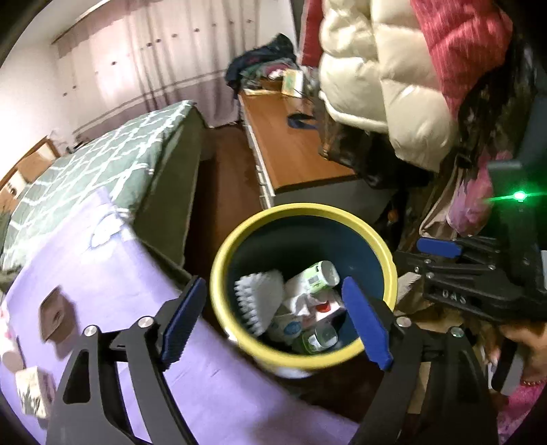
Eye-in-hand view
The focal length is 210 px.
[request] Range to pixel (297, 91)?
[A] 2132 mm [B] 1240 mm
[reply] B
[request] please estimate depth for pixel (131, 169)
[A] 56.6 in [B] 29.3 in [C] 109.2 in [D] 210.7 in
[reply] B
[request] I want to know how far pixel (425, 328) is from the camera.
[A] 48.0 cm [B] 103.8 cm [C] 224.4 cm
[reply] A
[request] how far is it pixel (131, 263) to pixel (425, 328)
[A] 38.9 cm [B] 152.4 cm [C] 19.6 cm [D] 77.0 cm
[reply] D
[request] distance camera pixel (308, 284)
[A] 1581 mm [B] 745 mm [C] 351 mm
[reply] C
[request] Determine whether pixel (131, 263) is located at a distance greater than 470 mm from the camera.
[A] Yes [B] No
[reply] B
